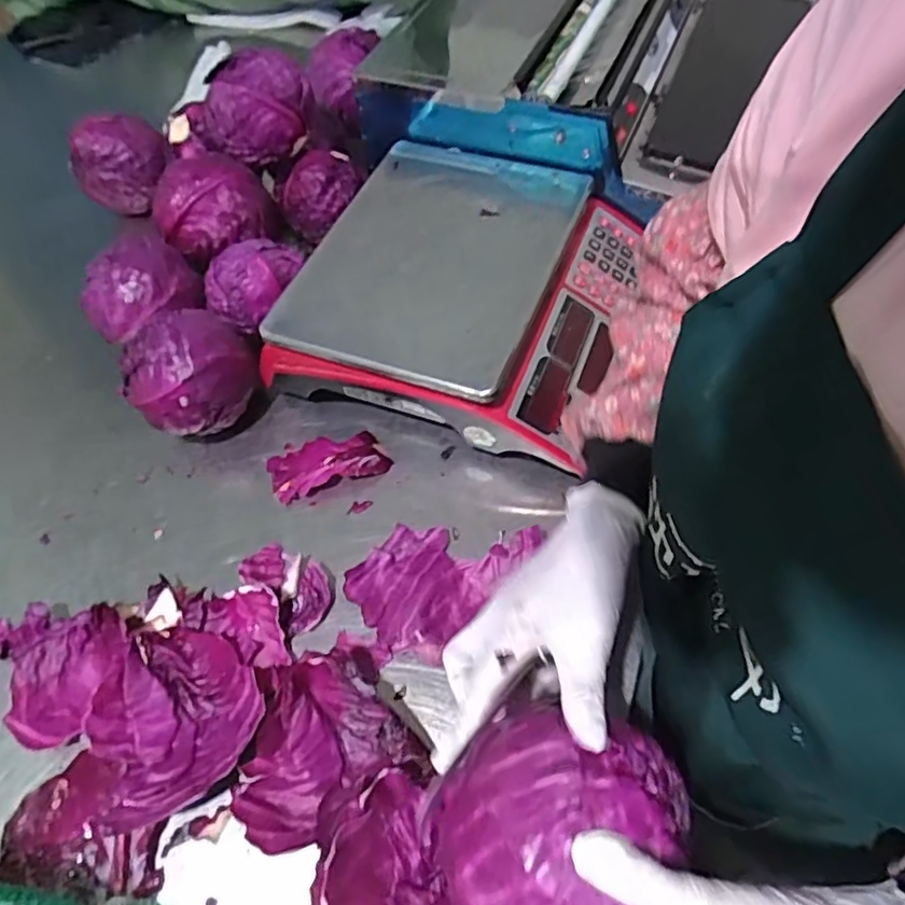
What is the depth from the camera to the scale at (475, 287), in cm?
63.0
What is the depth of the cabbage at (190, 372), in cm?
59.7
